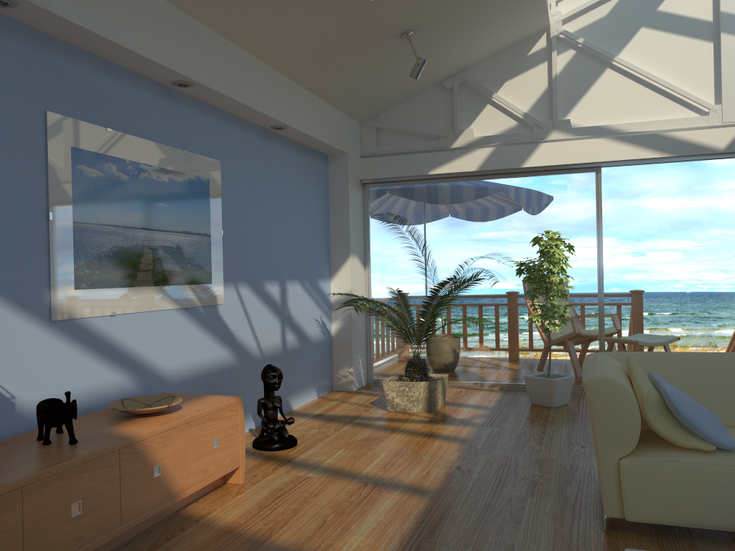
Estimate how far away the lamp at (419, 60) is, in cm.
477.1
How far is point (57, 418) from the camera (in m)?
2.41
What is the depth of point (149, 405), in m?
2.97
